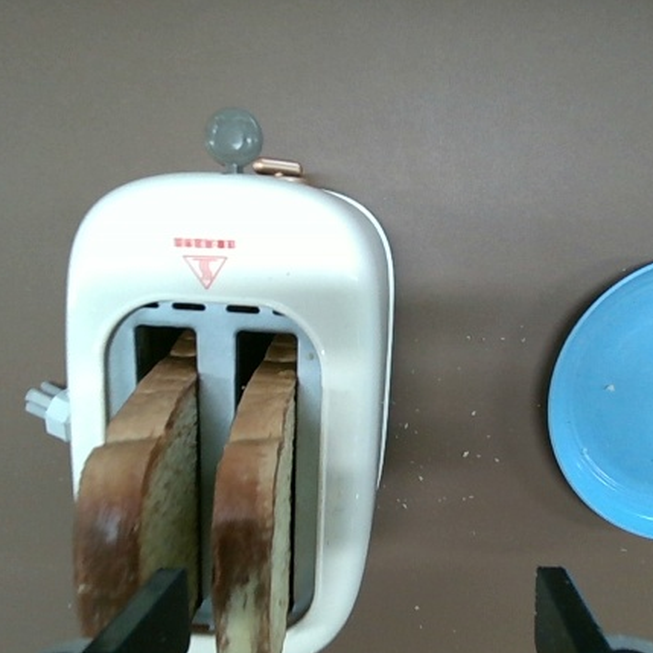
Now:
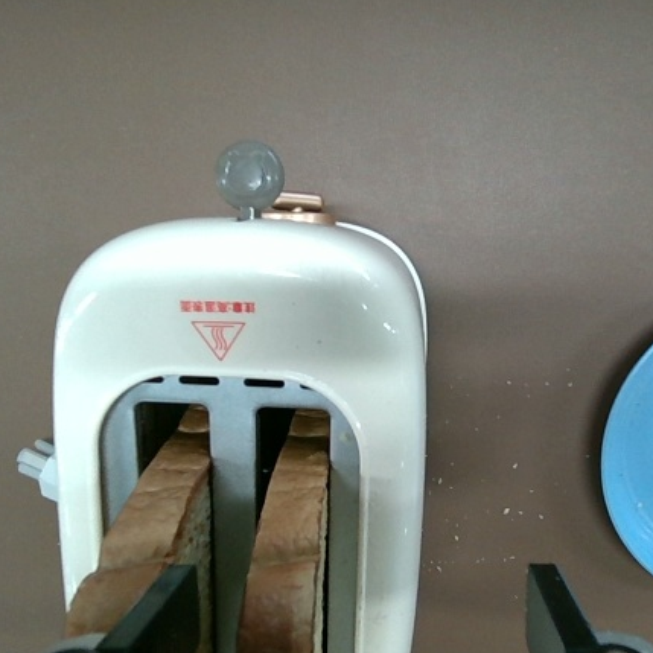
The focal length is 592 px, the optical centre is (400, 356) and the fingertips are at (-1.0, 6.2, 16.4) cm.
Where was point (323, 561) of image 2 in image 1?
[290, 458]
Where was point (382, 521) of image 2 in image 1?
[340, 427]
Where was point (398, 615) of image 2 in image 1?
[354, 511]
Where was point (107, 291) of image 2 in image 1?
[111, 229]
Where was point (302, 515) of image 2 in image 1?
[270, 409]
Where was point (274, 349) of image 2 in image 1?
[251, 279]
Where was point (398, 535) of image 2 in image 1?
[354, 440]
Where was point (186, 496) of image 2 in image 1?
[176, 397]
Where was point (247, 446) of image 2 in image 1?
[228, 363]
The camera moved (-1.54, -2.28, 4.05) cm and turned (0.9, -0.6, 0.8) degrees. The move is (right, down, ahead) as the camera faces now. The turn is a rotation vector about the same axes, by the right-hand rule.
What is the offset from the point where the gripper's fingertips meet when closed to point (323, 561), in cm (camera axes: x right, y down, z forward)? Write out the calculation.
In image 1: (290, 458)
Lens distortion: small
Without the rotation = (290, 458) rotated by (-0.9, 0.6, -0.8) degrees = (298, 469)
Parallax in y = 469 − 561 = -92 px
Pixels from centre = 469 − 356 = 113 px
Depth = (focal length × move down − pixels from centre × move ahead) ÷ parallax = (592 × (-2.28) − 113 × 4.05) ÷ (-92) = (-1349.76 − 457.65) ÷ (-92) = -1807.41 ÷ (-92) = 19.6 cm
Right of the camera = (x − centre x) × depth ÷ focal length = (323 − 400) × 19.6 ÷ 592 = -2.5 cm
Down from the camera = (y − centre y) × depth ÷ focal length = (561 − 356) × 19.6 ÷ 592 = 6.8 cm
Offset = (right, down, depth) − fingertips = (-2.5, 6.8, 19.6) − (-1.0, 6.2, 16.4) = (-1.5, 0.6, 3.2) cm
Between the fingers? no
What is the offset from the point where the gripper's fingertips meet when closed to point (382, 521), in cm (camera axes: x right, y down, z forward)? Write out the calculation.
In image 1: (340, 427)
Lens distortion: small
Without the rotation = (340, 427) rotated by (-0.9, 0.6, -0.8) degrees = (347, 437)
Parallax in y = 437 − 521 = -84 px
Pixels from centre = 437 − 356 = 81 px
Depth = (focal length × move down − pixels from centre × move ahead) ÷ parallax = (592 × (-2.28) − 81 × 4.05) ÷ (-84) = (-1349.76 − 328.05) ÷ (-84) = -1677.81 ÷ (-84) = 20.0 cm
Right of the camera = (x − centre x) × depth ÷ focal length = (382 − 400) × 20.0 ÷ 592 = -0.6 cm
Down from the camera = (y − centre y) × depth ÷ focal length = (521 − 356) × 20.0 ÷ 592 = 5.6 cm
Offset = (right, down, depth) − fingertips = (-0.6, 5.6, 20.0) − (-1.0, 6.2, 16.4) = (0.4, -0.6, 3.6) cm
Between the fingers? no
